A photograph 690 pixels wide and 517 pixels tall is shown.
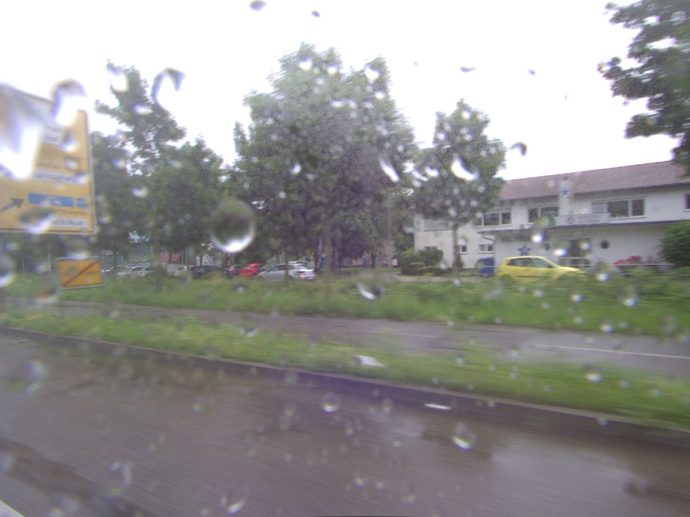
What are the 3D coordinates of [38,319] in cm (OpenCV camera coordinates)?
(-785, 152, 1114)

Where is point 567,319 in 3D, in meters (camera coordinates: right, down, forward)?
(4.31, 1.14, 8.04)

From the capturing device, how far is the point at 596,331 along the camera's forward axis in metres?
7.58

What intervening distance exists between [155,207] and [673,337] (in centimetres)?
1738

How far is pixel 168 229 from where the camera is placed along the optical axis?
97.7 ft

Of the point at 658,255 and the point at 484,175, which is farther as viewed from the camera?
the point at 658,255

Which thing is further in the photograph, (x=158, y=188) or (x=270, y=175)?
(x=270, y=175)

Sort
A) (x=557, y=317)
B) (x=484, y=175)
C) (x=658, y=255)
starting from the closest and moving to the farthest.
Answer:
(x=557, y=317)
(x=484, y=175)
(x=658, y=255)

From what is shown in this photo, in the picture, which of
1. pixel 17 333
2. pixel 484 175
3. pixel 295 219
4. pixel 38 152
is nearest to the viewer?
pixel 17 333

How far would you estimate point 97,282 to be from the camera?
1051 cm

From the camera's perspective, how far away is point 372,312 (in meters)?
10.7

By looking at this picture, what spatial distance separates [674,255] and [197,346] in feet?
84.9

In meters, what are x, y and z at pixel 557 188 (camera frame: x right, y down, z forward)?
(18.62, -5.91, 36.54)

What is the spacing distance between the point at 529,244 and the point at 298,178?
796 inches

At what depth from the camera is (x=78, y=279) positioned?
10.2m

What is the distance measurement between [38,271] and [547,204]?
3566 centimetres

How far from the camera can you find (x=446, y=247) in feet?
135

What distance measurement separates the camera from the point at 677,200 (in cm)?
3036

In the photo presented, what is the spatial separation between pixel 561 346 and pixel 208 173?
14984 millimetres

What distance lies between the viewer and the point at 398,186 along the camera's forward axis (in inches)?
459

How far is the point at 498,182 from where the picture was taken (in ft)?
54.1

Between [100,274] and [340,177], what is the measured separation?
6407 millimetres

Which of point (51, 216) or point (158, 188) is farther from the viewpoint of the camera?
point (158, 188)
